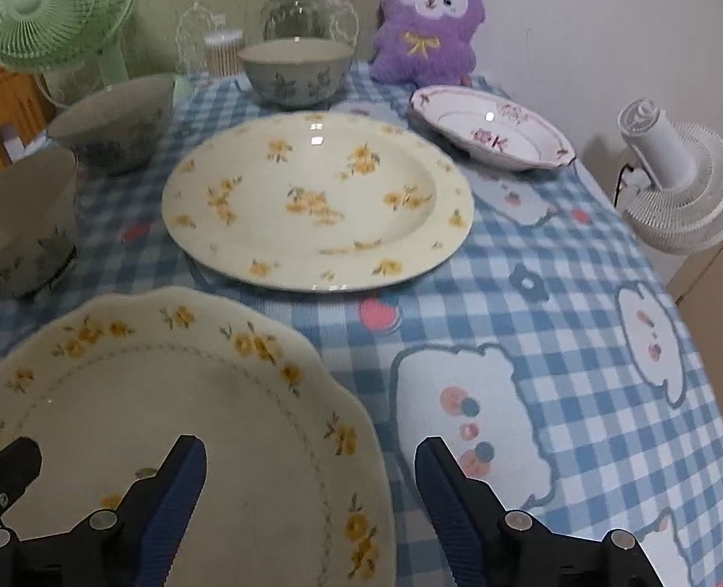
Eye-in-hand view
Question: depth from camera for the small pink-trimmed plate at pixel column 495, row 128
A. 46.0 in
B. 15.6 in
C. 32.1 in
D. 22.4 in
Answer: B

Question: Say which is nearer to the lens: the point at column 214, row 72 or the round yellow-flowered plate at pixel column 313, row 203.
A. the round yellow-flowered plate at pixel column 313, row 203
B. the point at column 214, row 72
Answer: A

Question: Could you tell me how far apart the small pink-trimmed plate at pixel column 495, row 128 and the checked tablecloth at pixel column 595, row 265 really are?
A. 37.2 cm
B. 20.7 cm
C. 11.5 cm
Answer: B

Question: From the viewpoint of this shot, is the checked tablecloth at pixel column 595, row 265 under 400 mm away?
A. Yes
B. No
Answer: A

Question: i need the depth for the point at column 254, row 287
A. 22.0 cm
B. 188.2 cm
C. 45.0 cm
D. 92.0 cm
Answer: A

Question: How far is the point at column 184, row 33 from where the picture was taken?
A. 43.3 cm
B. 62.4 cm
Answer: A

